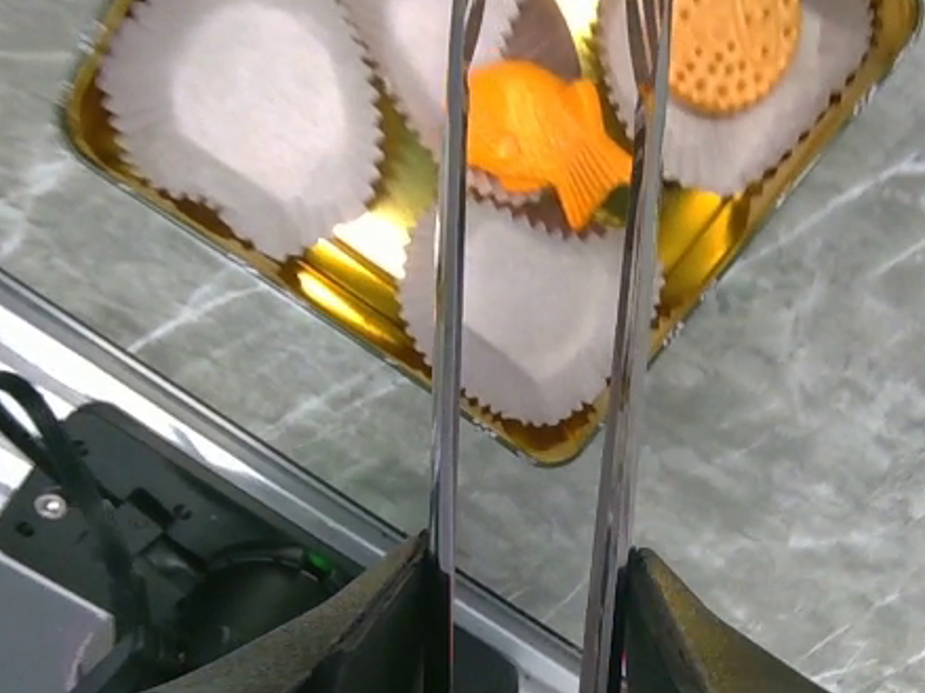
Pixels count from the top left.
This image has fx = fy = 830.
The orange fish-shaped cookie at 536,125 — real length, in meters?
0.053
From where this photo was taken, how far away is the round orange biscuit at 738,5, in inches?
9.6
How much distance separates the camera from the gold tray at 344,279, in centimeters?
25.8
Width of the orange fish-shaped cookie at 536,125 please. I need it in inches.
1.4
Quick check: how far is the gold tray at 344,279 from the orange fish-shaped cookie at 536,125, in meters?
0.076
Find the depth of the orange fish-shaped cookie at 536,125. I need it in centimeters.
23.6
